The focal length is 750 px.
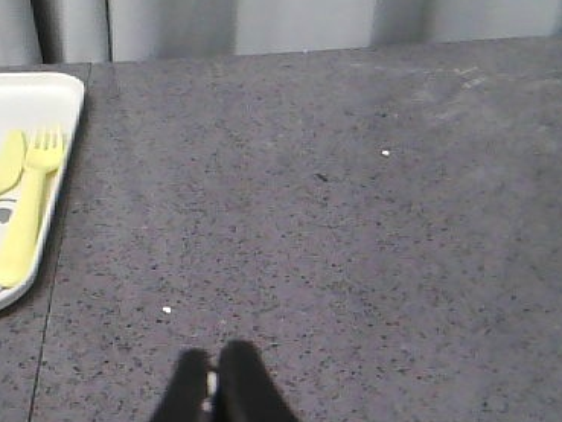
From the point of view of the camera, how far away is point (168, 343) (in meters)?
0.381

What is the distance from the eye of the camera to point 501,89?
605 millimetres

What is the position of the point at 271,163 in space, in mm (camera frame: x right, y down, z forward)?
(-6, -32, 516)

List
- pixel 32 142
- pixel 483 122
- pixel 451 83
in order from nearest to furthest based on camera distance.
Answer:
pixel 32 142 < pixel 483 122 < pixel 451 83

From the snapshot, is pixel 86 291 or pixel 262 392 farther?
pixel 86 291

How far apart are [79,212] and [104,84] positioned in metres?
0.174

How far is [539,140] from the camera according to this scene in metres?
0.545

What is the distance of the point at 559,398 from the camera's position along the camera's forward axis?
36.3 centimetres

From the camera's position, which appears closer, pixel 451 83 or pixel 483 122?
pixel 483 122

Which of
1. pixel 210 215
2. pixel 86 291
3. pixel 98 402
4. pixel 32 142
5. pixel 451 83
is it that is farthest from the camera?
pixel 451 83

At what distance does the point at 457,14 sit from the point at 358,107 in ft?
0.587

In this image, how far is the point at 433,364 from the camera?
37.7cm

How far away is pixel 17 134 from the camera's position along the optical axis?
1.715 feet

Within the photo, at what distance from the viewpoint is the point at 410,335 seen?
0.391 m

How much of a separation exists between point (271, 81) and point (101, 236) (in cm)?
22.9

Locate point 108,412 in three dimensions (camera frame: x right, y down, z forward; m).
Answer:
(-0.080, 0.094, 0.346)

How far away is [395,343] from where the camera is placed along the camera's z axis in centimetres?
38.7

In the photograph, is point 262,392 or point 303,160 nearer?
point 262,392

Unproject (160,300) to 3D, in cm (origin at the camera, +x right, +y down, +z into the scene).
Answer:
(-6.6, 4.9, 40.5)

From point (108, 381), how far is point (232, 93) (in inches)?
11.68

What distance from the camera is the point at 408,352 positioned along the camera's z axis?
0.382 metres

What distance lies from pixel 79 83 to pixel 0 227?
0.169m

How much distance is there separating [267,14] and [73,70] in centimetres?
17.8
